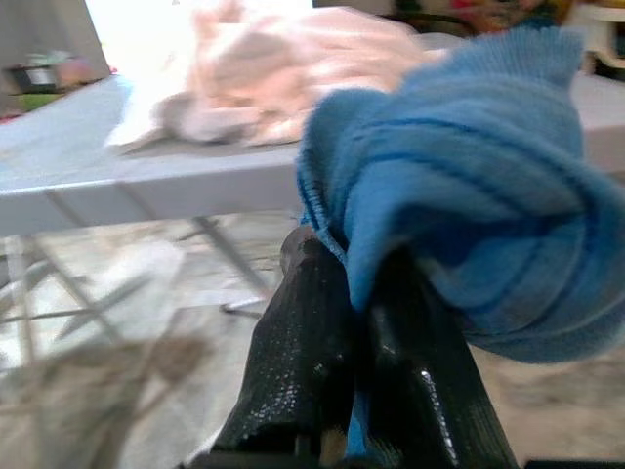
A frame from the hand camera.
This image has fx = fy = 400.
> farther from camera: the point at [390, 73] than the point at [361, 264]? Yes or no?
yes
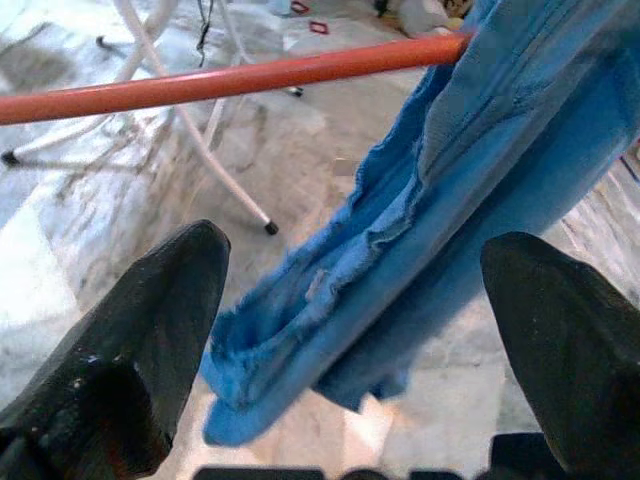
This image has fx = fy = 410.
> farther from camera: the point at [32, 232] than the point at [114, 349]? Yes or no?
yes
